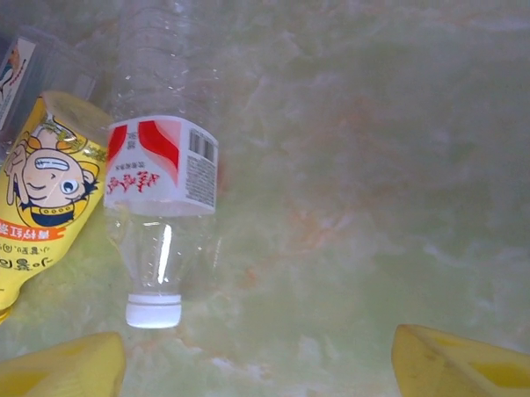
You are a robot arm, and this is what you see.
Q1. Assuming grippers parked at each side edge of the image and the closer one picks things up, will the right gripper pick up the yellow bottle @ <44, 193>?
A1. no

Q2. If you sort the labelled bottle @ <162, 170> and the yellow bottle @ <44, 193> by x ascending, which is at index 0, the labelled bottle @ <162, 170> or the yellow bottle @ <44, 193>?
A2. the yellow bottle

